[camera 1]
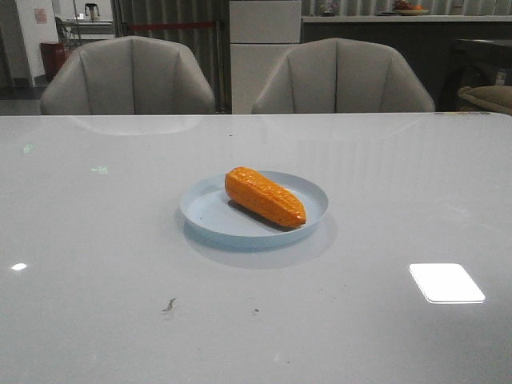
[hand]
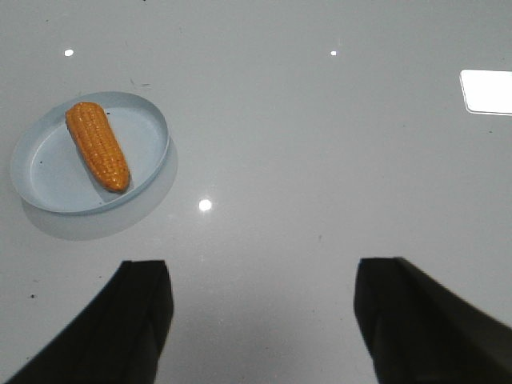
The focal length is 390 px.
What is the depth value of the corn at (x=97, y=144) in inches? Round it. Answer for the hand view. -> 17 in
